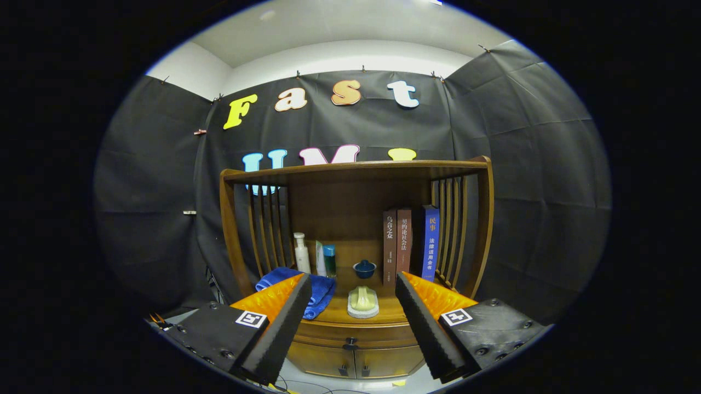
Question: distance from the countertop at pixel [384, 314] to the pale scrub brush at pixel [362, 302], in mm?
Answer: Approx. 67 mm

Question: distance the folded blue towel at pixel [321, 293] and the small blue lidded cup at pixel [364, 268]
Give it in mm.
Answer: Approx. 193 mm

Question: depth from camera for the small blue lidded cup at pixel [364, 268]
Give it in mm.
Answer: Approx. 539 mm

